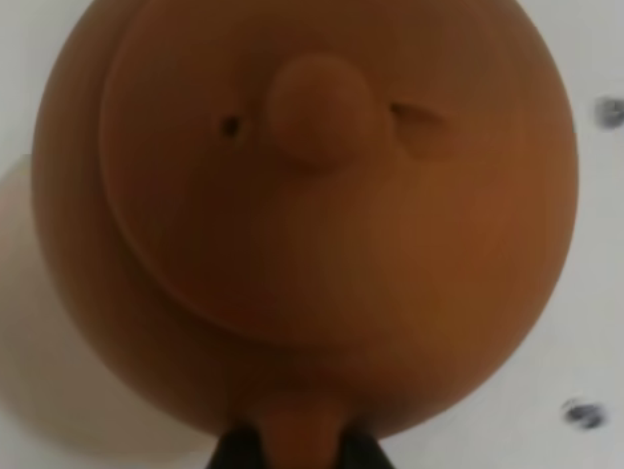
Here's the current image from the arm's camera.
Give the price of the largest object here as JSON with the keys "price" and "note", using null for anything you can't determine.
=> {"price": null, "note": "The price can't be told from the photo."}
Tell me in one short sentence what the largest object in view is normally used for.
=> It looks like a teapot, which is normally used for brewing and pouring tea.
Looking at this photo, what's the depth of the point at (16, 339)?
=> 8.6 inches.
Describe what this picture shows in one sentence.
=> A round brown pot with a knobbed lid, apparently a clay teapot, is seen close up from above over a pale surface with a few dark grey marks, with dark gripper tips at the bottom edge.
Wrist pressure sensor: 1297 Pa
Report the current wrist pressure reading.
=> 1297 Pa
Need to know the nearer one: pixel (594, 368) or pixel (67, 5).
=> Pixel (594, 368).
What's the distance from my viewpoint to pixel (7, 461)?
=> 8.2 inches.
